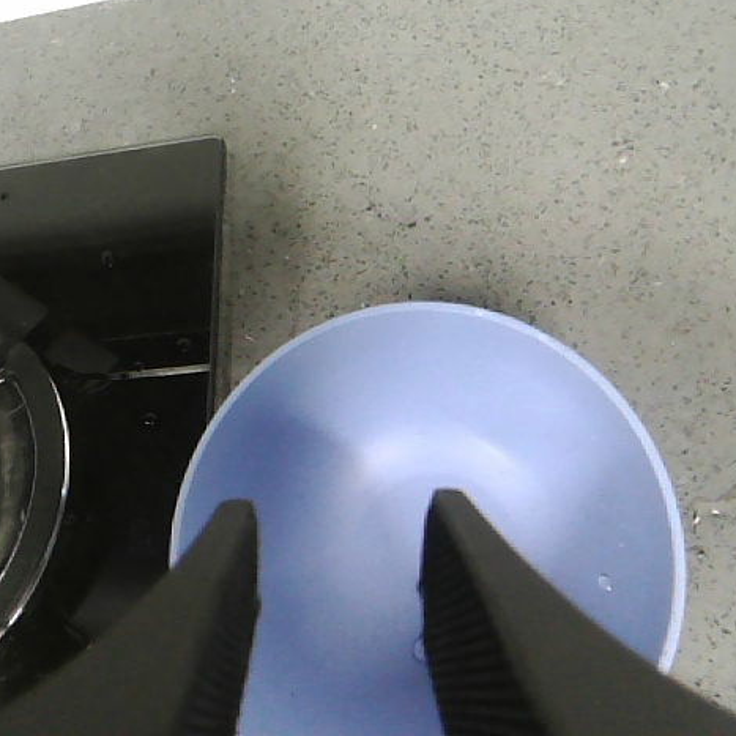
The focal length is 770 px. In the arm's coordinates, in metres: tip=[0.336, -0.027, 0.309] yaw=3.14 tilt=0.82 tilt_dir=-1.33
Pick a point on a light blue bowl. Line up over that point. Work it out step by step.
Light blue bowl: pixel (393, 404)
Where the gripper would land: (477, 629)
Offset right in the image ~ -0.021 m
Offset up in the image ~ 0.078 m
Image right, in the arm's axes = (cos(yaw), sin(yaw)) = (cos(3.14), sin(3.14)) = (-1.000, 0.002)
Image up, in the arm's axes = (-sin(yaw), cos(yaw)) = (-0.002, -1.000)
Move = offset right * image right + offset up * image up = -0.021 * (-1.000, 0.002) + 0.078 * (-0.002, -1.000) = (0.021, -0.078) m
Target = tip + move = (0.336, -0.027) + (0.021, -0.078) = (0.357, -0.105) m
Distance to move = sqrt(0.021**2 + (-0.078)**2) = 0.081 m
Lined up already (within 0.02 m)? 0.081 >= 0.02, so no
